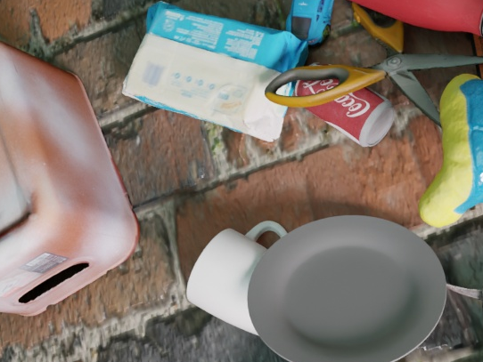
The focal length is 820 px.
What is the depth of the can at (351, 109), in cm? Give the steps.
Edges: (297, 81), (383, 139)
Real size ~ 10.5 cm
Size in the image = sqrt((383 - 297)**2 + (139 - 81)**2) = 104 px
Distance = focal length * real size / size in the image = 820 * 10.5 / 104 = 82.8 cm
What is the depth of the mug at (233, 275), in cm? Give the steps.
Edges: (270, 220), (238, 328)
Real size ~ 11.1 cm
Size in the image = sqrt((270 - 238)**2 + (328 - 220)**2) = 113 px
Distance = focal length * real size / size in the image = 820 * 11.1 / 113 = 80.5 cm
